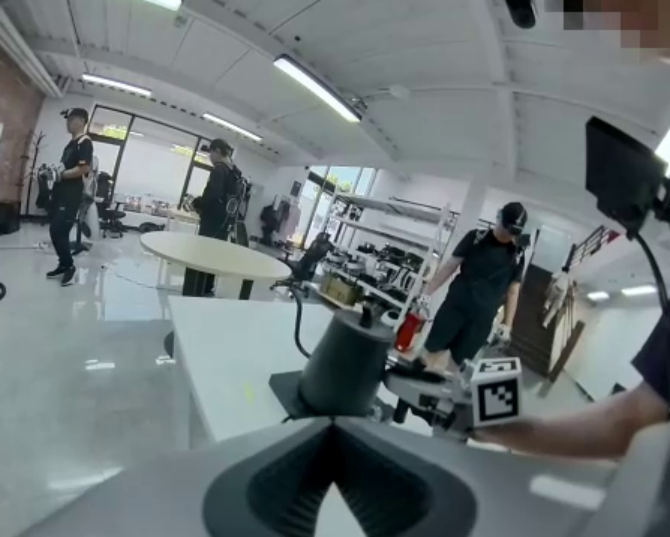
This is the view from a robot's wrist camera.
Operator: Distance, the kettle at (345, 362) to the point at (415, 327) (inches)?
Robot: ~108.0 inches.
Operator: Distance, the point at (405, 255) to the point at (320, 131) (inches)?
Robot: ~107.0 inches.
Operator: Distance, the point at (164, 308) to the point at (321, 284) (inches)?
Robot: ~92.0 inches.
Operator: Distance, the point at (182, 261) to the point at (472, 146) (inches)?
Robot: ~134.1 inches.
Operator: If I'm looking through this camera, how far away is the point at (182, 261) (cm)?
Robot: ~95.1 centimeters.
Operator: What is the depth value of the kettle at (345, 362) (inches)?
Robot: ~11.6 inches.
